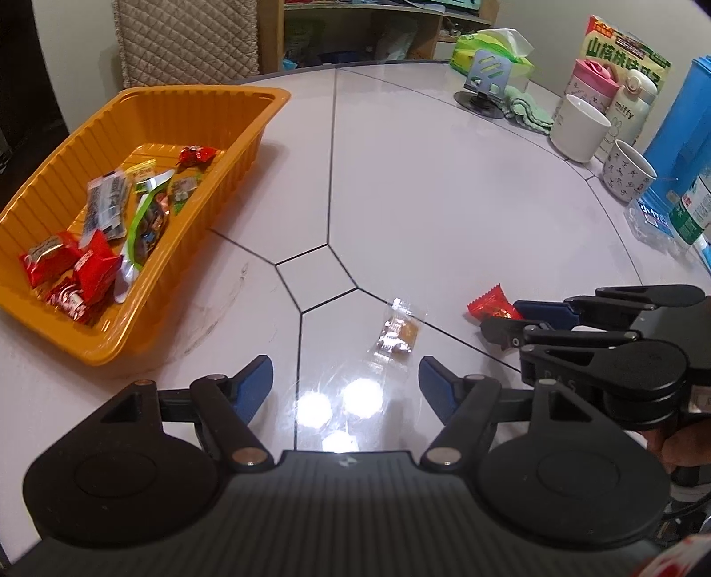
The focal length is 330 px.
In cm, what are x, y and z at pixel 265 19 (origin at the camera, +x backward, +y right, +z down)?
(-71.2, -23.5, -75.2)

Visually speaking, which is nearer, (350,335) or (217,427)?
(217,427)

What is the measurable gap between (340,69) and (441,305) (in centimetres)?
44.6

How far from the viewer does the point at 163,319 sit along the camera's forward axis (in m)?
0.206

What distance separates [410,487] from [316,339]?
0.165 metres

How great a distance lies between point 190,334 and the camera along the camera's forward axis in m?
0.204

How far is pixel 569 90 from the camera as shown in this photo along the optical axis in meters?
0.410

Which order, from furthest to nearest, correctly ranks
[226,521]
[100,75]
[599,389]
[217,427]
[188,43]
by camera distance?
1. [100,75]
2. [188,43]
3. [599,389]
4. [217,427]
5. [226,521]

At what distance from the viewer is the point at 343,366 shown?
0.671 ft

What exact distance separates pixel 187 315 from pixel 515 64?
633 millimetres

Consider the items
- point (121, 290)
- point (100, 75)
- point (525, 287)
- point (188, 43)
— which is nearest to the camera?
point (121, 290)

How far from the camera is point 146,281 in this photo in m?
0.144

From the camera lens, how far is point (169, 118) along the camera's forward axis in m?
0.291

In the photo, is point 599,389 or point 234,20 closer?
point 599,389

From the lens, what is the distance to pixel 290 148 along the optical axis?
1.065 feet

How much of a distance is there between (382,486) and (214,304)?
0.195 meters

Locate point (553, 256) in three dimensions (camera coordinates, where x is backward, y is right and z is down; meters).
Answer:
(-0.280, 0.201, -0.024)

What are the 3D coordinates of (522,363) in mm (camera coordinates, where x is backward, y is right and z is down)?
(-148, 89, 42)

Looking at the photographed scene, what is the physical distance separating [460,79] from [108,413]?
2.205 ft

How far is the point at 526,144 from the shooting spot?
40.2 centimetres

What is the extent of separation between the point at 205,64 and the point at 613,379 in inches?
43.90

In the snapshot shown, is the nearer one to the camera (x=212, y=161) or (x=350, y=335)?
(x=350, y=335)

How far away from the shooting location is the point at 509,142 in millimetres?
394
